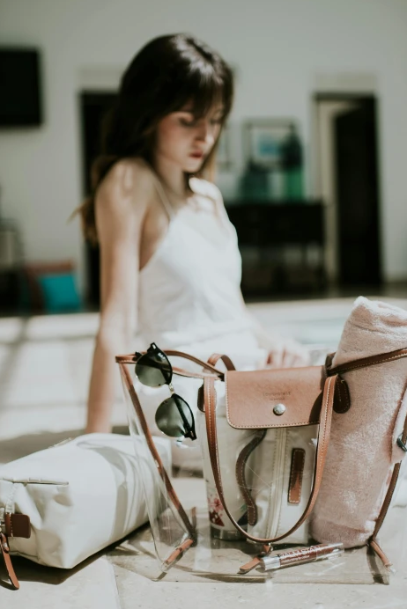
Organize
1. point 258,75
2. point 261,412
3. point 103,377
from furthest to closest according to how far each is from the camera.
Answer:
1. point 258,75
2. point 103,377
3. point 261,412

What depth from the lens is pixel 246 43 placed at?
7675mm

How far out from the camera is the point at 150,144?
1624mm

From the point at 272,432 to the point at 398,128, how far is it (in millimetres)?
7861

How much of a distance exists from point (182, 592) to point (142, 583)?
70 mm

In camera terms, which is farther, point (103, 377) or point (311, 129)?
point (311, 129)

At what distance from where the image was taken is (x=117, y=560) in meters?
1.10

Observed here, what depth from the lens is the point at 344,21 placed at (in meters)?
7.93

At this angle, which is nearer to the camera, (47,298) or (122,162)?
(122,162)

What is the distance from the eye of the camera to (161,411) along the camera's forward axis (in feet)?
3.33

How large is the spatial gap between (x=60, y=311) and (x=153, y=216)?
496 centimetres

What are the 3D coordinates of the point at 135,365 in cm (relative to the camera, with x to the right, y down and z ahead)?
(-10, 9, 105)

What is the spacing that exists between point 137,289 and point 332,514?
0.71 metres

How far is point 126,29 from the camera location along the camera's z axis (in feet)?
24.1

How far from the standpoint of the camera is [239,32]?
7.64 m

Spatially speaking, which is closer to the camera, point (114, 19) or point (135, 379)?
point (135, 379)

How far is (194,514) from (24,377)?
6.24ft

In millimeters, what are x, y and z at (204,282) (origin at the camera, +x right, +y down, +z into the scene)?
(3, -49, 1554)

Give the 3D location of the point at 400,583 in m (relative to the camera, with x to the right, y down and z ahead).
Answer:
(0.27, 0.38, 0.98)

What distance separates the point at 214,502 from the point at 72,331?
3600 mm

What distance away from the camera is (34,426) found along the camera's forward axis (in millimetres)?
2066

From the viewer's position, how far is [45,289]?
651 cm

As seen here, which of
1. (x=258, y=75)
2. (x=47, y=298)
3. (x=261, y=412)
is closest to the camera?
(x=261, y=412)
